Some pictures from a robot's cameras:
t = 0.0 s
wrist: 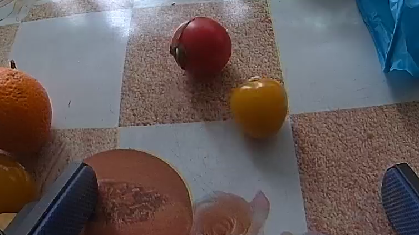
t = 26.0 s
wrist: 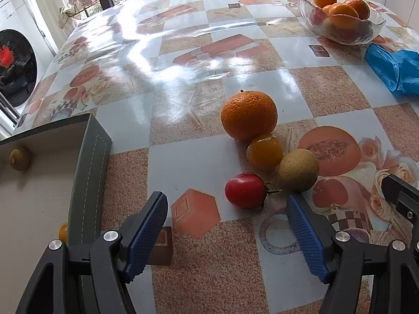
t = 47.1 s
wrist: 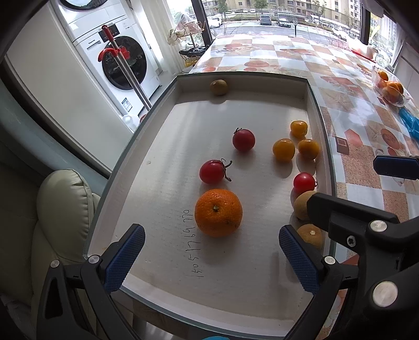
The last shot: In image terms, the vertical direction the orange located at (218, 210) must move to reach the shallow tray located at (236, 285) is down.
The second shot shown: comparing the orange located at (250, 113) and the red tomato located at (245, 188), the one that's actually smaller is the red tomato.
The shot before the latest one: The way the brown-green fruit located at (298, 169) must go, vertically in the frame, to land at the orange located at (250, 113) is up.
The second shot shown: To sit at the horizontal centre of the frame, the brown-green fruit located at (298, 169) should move left.
